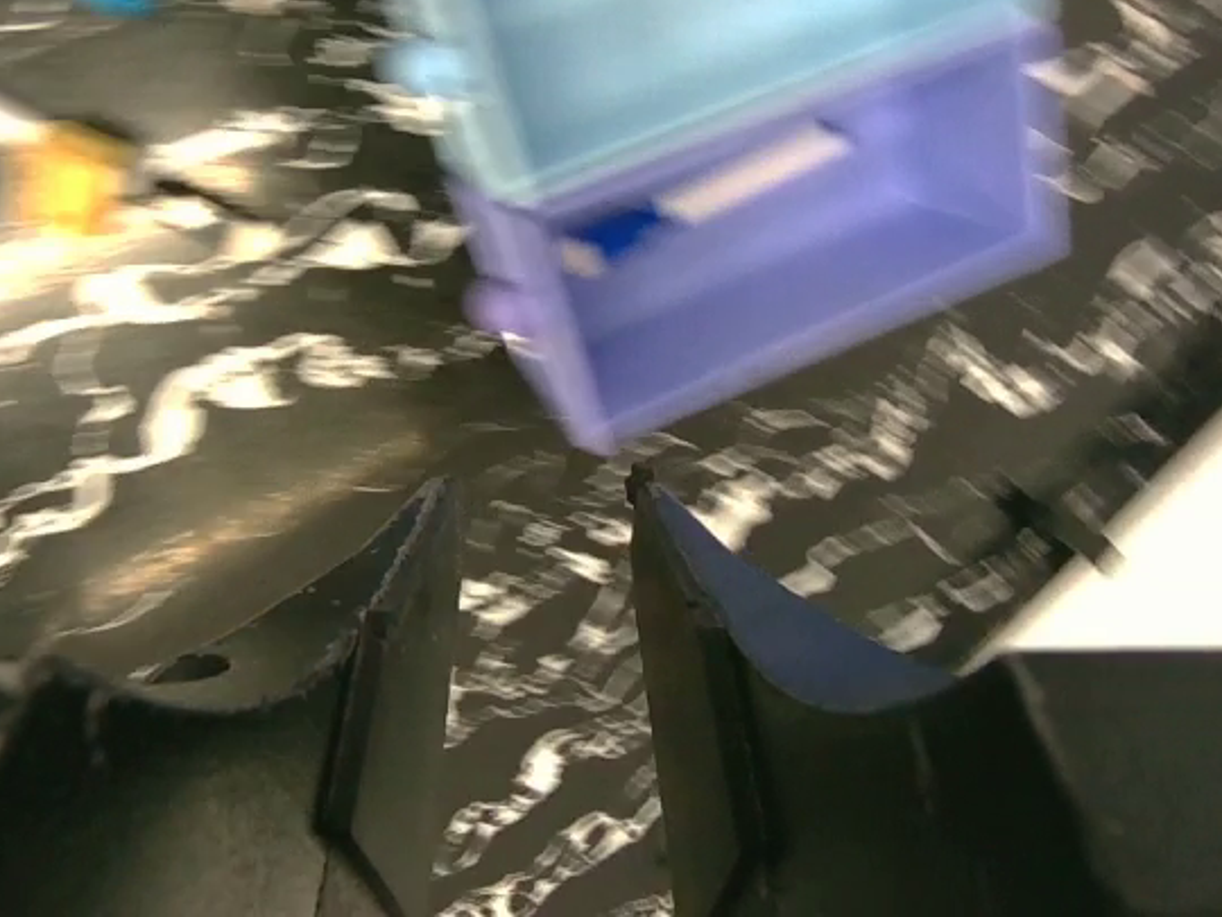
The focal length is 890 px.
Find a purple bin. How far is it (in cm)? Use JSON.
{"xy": [928, 204], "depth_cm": 33.2}
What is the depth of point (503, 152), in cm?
22.5
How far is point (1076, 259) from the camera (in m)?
0.378
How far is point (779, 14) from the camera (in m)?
0.305
